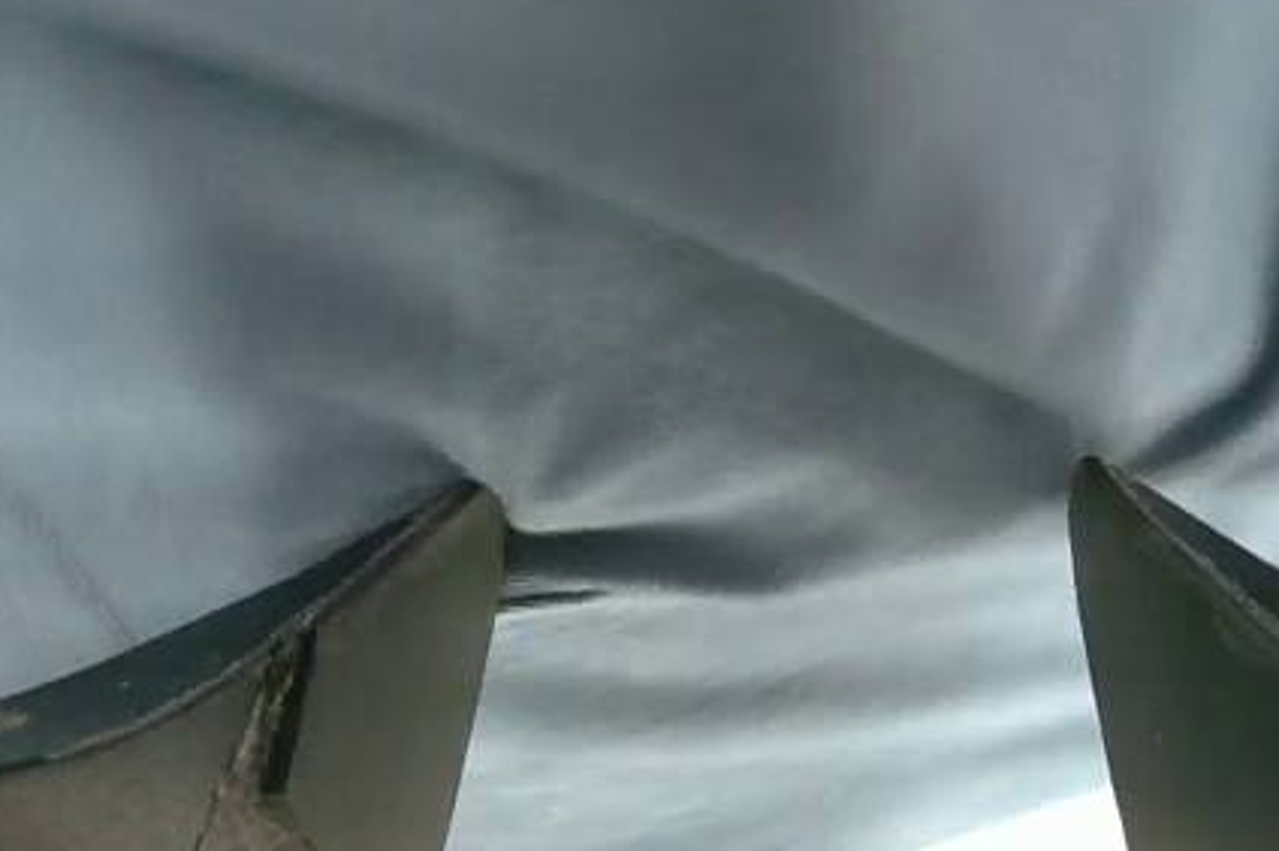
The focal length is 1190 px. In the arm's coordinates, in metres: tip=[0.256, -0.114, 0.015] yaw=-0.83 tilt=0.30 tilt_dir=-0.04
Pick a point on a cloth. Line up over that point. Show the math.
Cloth: pixel (1174, 43)
Where the gripper would land: (777, 492)
Gap right in the image ≈ 0.045 m
Gap up in the image ≈ 0.055 m
Image right, in the arm's axes = (cos(yaw), sin(yaw)) = (cos(-0.83), sin(-0.83)) = (0.675, -0.738)
Image up, in the arm's axes = (-sin(yaw), cos(yaw)) = (0.738, 0.675)
Move = gap right × image right + gap up × image up = 0.045 × (0.675, -0.738) + 0.055 × (0.738, 0.675) = (0.071, 0.004) m
Goal = tip + move = (0.256, -0.114) + (0.071, 0.004) = (0.327, -0.110) m
Distance to move = √(0.071² + 0.004²) = 0.071 m
Lined up to begin with (within 0.02 m)? 0.071 ≥ 0.02, so no
